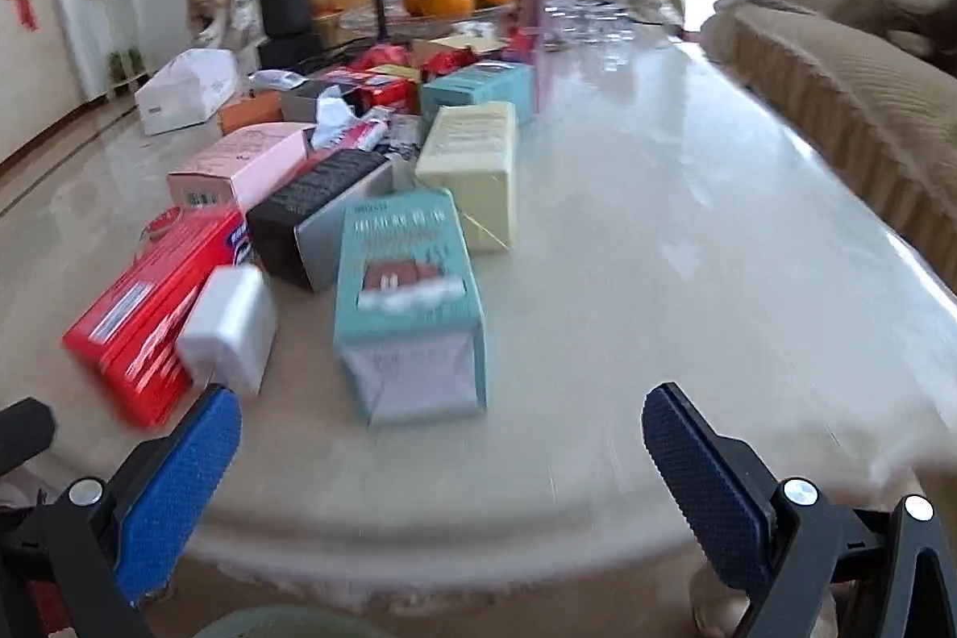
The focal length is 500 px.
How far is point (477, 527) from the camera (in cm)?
13.6
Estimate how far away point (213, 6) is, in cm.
142.7
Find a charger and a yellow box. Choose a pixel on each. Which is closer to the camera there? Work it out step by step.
Charger: pixel (231, 319), depth ≈ 17.0 cm
Yellow box: pixel (469, 169), depth ≈ 22.4 cm
Depths: 17.0 < 22.4
Closer to the camera: charger
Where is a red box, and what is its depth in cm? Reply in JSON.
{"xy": [155, 310], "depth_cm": 16.6}
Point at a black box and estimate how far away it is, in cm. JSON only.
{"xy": [316, 202], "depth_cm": 22.6}
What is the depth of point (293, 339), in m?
0.21
